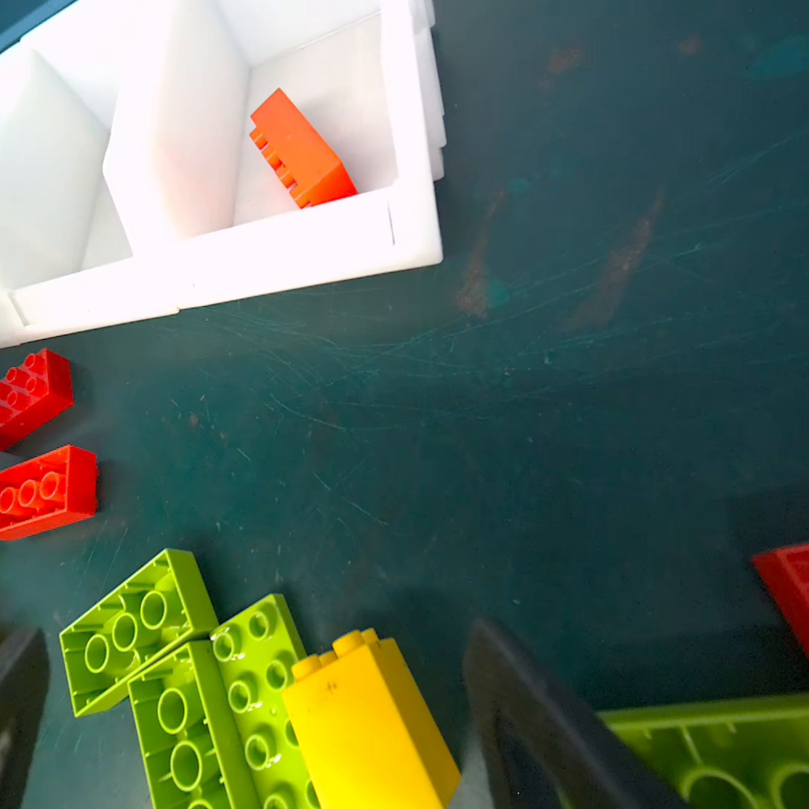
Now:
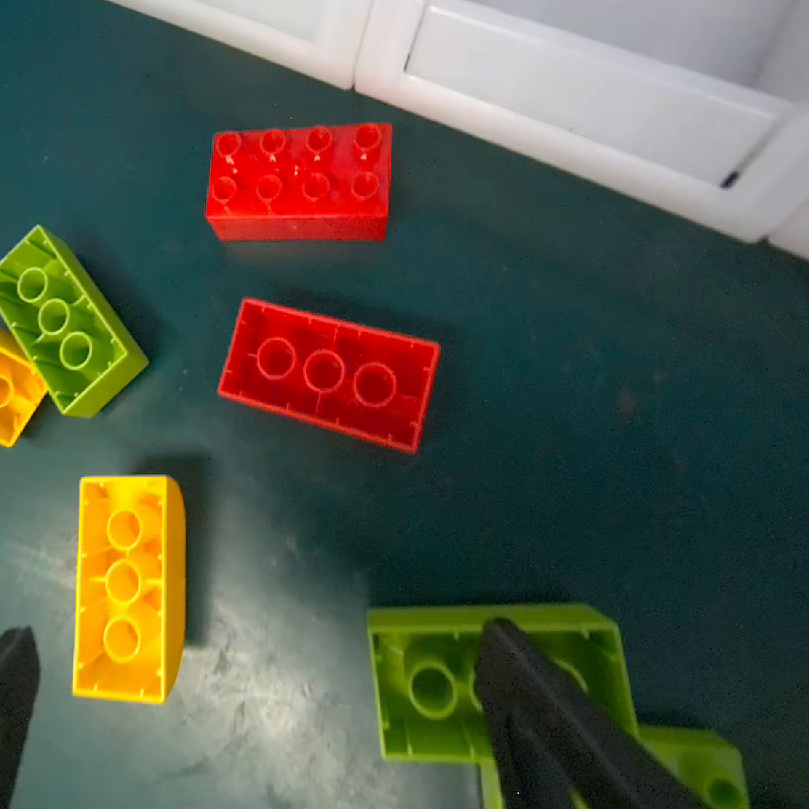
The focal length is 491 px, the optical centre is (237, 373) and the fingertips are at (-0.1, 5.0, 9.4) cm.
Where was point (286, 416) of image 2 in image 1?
[19, 531]
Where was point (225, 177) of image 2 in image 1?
out of view
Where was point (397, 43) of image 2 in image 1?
[13, 315]
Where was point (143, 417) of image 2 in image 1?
out of view
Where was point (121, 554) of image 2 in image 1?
out of view
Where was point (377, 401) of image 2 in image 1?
[52, 493]
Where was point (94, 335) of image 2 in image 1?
out of view
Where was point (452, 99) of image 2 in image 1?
[56, 321]
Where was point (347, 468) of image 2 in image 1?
[77, 547]
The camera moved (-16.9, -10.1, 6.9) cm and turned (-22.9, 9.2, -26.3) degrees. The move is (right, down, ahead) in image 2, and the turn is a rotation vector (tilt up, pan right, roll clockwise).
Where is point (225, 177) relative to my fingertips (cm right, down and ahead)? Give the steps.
Match in image 1: out of view, so can't triangulate
Depth ≈ 17.7 cm
Right of the camera ≈ -0.4 cm
Down from the camera ≈ -6.6 cm
From the fingertips = (right, down, depth) - fingertips = (-0.4, -6.6, 17.7) - (-0.1, 5.0, 9.4) = (-0.3, -11.6, 8.3) cm
If I closed now, would that point be between the fingertips? no
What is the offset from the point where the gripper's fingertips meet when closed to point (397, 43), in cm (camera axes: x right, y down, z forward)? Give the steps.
Match in image 1: (13, 315)
Lens distortion: small
Without the rotation = (13, 315) rotated by (22.9, -9.2, 26.3) degrees = (-28, -71)
Disparity in x = -28 - 397 = -425 px
Pixels from centre = -28 - 237 = -265 px
Depth = (focal length · move right - pixels from centre · move ahead) / disparity = (491 · (-16.9) - (-265) · 6.9) / (-425) = (-8297.9 - (-1828.5)) / (-425) = -6469.4 / (-425) = 15.2 cm
Right of the camera ≈ 5.0 cm
Down from the camera ≈ -9.6 cm
From the fingertips = (right, down, depth) - fingertips = (5.0, -9.6, 15.2) - (-0.1, 5.0, 9.4) = (5.1, -14.6, 5.8) cm
If I closed now, would that point be between the fingertips? no
